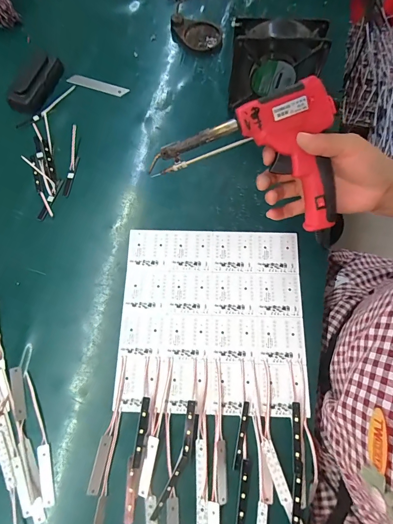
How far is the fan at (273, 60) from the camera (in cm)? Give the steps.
Endpoints: (232, 57), (327, 56)
Physical size ~ 13.7 cm
Apparent size = sqrt((327 - 232)**2 + (57 - 56)**2) = 95 px
Focal length ~ 310 px
Distance = focal length * physical size / apparent size = 310 * 13.7 / 95 = 44.7 cm
